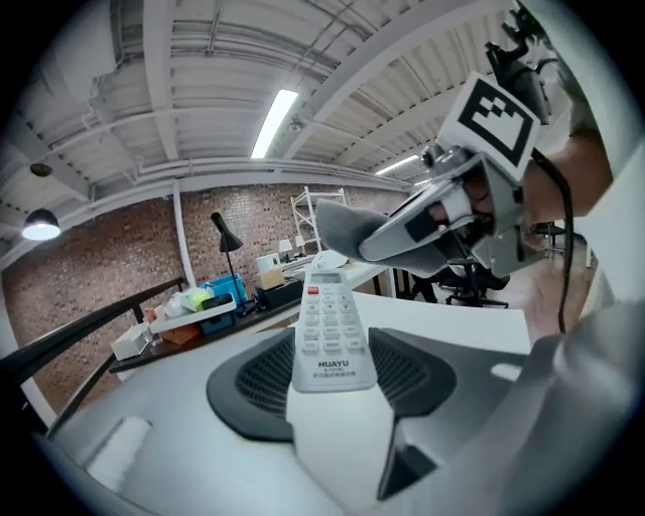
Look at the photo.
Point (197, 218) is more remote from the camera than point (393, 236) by 191 centimeters.
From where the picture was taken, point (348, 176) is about 402 centimeters away.
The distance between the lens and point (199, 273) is 202 centimeters.
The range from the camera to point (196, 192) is 201 centimeters.
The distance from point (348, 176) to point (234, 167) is 298 centimeters.
